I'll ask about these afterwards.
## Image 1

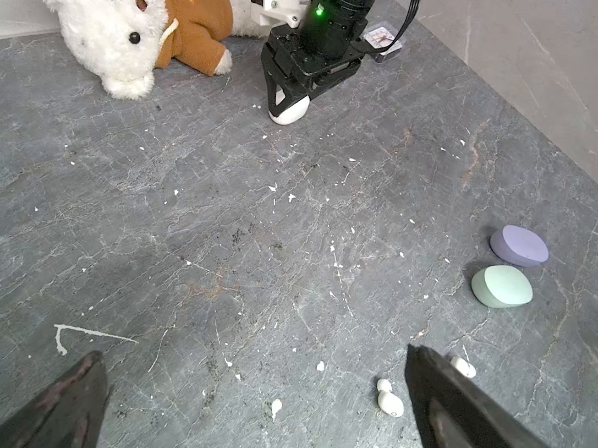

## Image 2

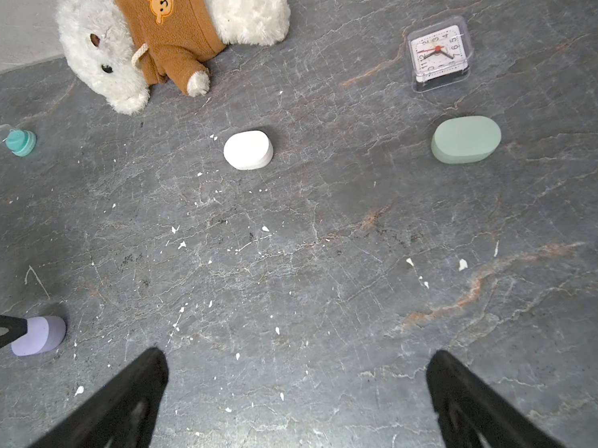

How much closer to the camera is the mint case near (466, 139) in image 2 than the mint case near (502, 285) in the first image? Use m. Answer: 0.069
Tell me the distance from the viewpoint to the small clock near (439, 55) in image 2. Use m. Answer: 0.300
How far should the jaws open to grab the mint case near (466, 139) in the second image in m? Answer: 0.045
